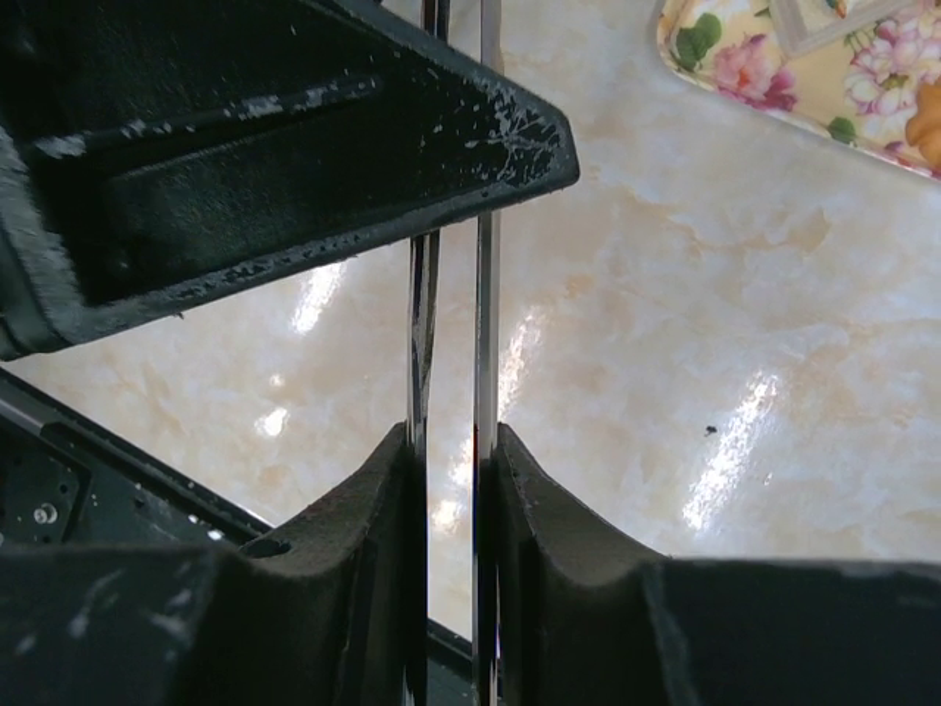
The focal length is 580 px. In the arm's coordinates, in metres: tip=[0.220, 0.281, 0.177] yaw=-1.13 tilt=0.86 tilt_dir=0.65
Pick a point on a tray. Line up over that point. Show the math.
Tray: pixel (847, 91)
Where the gripper would land: (532, 384)
Offset right in the image ≈ 0.145 m
Offset up in the image ≈ 0.138 m
Image right, in the arm's axes = (cos(yaw), sin(yaw)) = (cos(-1.13), sin(-1.13)) = (0.427, -0.904)
Image up, in the arm's axes = (-sin(yaw), cos(yaw)) = (0.904, 0.427)
Move = offset right · image right + offset up · image up = 0.145 · (0.427, -0.904) + 0.138 · (0.904, 0.427) = (0.187, -0.072) m
Target = tip + move = (0.220, 0.281) + (0.187, -0.072) = (0.407, 0.209) m
Length of the move = √(0.187² + (-0.072)²) = 0.200 m
Lined up before moving (within 0.02 m)? 0.200 ≥ 0.02, so no
